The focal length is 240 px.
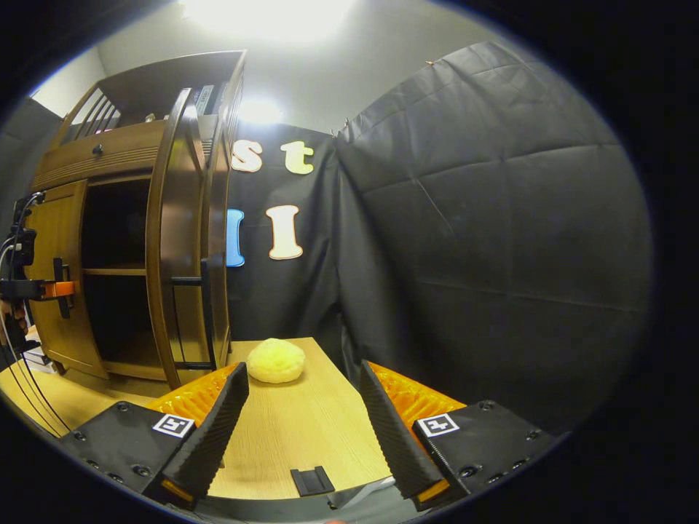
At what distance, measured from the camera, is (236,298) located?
109.4cm

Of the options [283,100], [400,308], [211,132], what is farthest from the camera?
[283,100]

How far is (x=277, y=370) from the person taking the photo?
543mm

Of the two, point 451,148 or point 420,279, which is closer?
point 451,148

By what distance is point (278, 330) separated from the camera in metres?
1.187

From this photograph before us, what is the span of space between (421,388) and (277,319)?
119.6 centimetres

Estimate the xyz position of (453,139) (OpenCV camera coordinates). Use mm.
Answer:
(330, -406, 561)

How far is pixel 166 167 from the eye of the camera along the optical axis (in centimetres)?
11.7

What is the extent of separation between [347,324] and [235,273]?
645 millimetres

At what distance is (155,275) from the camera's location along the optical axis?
0.388 feet

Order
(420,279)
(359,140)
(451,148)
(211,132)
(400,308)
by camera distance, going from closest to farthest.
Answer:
(211,132) → (451,148) → (420,279) → (400,308) → (359,140)

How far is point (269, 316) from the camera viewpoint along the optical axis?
1.167 metres

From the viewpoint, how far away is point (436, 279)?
0.671 m

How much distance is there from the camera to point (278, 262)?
118.9 centimetres

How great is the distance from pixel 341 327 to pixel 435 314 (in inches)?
24.71

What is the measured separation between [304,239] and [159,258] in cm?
114.3

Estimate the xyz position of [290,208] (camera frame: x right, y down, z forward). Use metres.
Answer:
(-0.316, -0.335, 1.217)

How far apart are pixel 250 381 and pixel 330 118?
71.03 inches

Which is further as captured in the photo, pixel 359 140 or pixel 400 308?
pixel 359 140

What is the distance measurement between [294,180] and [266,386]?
1174mm

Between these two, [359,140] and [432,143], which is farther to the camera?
[359,140]

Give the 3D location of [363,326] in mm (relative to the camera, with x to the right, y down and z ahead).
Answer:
(71, 326, 1016)

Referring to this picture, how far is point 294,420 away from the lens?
0.397 m
